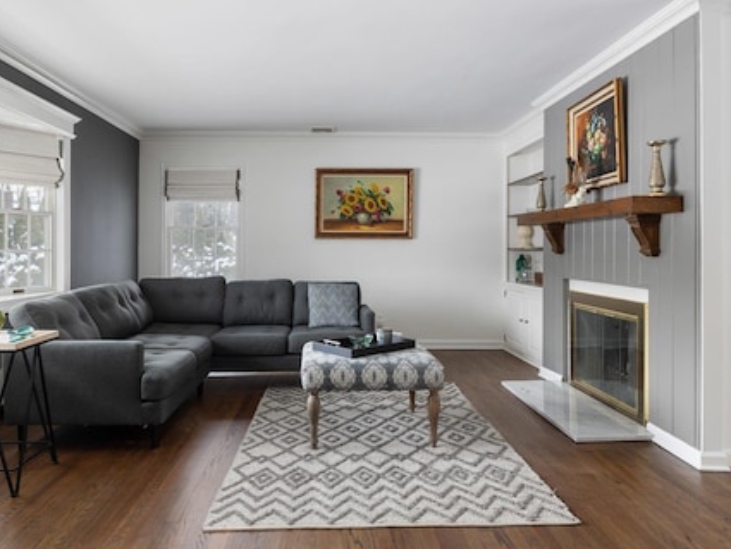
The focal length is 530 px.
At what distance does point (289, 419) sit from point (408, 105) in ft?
9.73

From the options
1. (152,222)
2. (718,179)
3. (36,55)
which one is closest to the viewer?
(718,179)

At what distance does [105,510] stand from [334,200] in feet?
13.6

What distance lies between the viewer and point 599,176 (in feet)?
12.3

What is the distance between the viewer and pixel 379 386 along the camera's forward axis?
306 cm

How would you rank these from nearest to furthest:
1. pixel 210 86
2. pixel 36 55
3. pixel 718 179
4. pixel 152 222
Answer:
pixel 718 179, pixel 36 55, pixel 210 86, pixel 152 222

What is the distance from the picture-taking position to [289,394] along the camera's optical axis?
428cm

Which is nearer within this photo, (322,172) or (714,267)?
(714,267)

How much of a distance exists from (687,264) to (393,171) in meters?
3.50

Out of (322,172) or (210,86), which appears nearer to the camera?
(210,86)

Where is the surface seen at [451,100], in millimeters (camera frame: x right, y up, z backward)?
(761, 1555, -4717)

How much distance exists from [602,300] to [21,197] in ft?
14.2

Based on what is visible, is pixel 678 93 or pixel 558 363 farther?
pixel 558 363

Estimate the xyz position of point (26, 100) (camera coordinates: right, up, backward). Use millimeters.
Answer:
(-2361, 1211, -3567)

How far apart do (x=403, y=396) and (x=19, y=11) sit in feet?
11.7

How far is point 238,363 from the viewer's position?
439 centimetres

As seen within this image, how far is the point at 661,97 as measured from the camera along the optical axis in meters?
3.13

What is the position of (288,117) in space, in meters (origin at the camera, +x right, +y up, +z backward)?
(-0.78, 1.57, -5.24)

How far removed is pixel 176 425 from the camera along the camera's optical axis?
3.50 metres

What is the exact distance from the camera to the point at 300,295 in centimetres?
513

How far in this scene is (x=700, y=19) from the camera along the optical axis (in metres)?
2.82

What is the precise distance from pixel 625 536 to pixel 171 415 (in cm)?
259

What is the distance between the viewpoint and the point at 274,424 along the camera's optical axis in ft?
11.6
